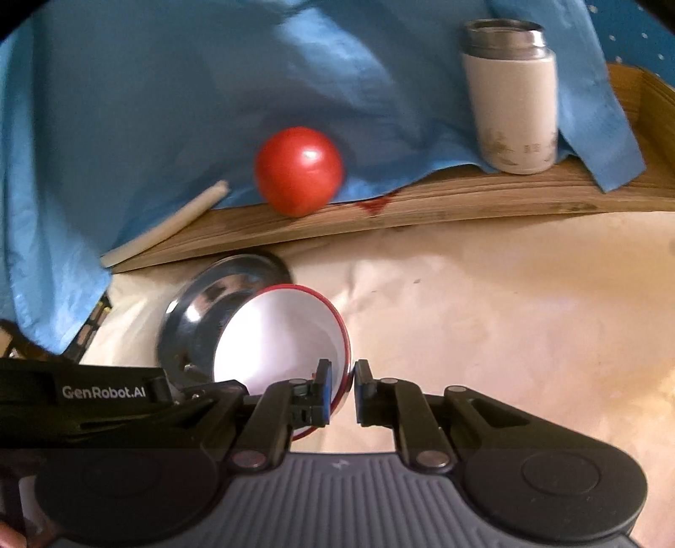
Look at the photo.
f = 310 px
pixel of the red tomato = (298,171)
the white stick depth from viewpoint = 29.9 centimeters
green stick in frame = nope
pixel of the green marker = green marker not found
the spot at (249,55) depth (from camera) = 15.5 centimeters
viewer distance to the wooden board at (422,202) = 19.1 centimeters
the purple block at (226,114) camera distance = not in the image
